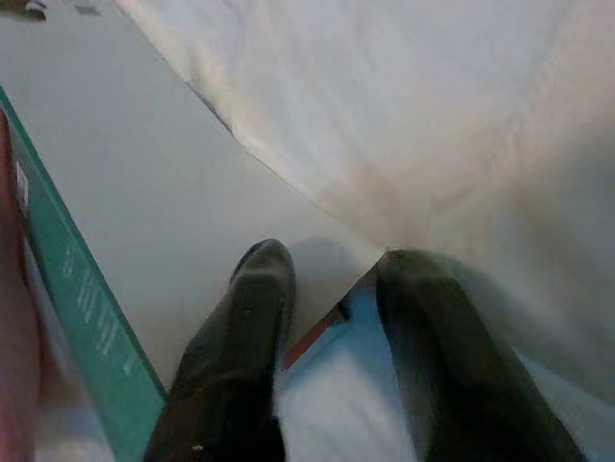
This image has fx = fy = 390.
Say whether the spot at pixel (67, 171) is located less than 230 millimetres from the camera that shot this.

yes

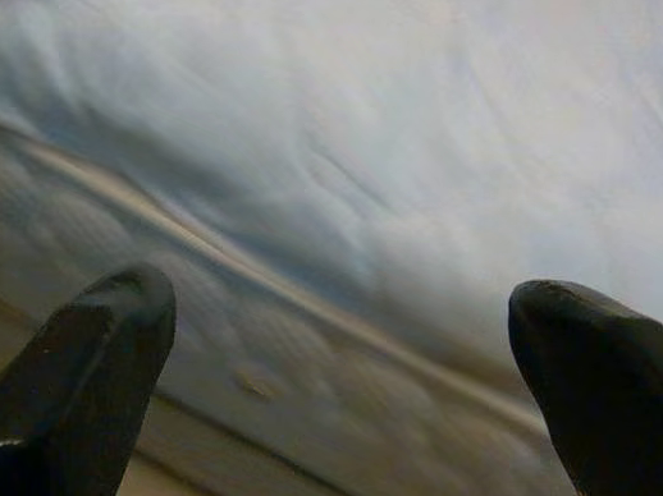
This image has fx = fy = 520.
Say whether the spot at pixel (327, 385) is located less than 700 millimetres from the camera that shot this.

yes

